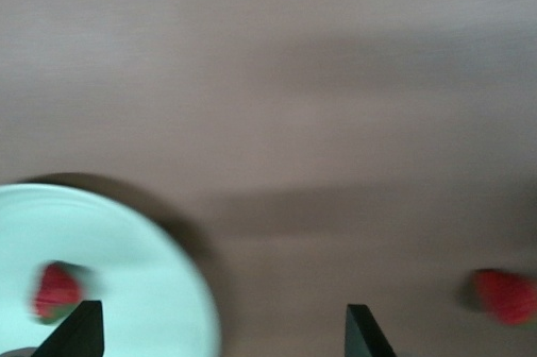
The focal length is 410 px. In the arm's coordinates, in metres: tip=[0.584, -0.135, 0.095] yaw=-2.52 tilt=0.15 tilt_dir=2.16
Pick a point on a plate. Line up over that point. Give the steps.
Plate: pixel (152, 273)
Where the gripper would land: (235, 230)
Gap right in the image ≈ -0.054 m
Gap up in the image ≈ -0.027 m
Image right, in the arm's axes = (cos(yaw), sin(yaw)) = (cos(-2.52), sin(-2.52)) = (-0.813, -0.582)
Image up, in the arm's axes = (-sin(yaw), cos(yaw)) = (0.582, -0.813)
Move = gap right × image right + gap up × image up = -0.054 × (-0.813, -0.582) + (-0.027) × (0.582, -0.813) = (0.028, 0.053) m
New position = tip + move = (0.584, -0.135) + (0.028, 0.053) = (0.612, -0.082) m
Length of the move = √(0.028² + 0.053²) = 0.060 m
Lined up before the move (within 0.02 m)? 0.060 ≥ 0.02, so no
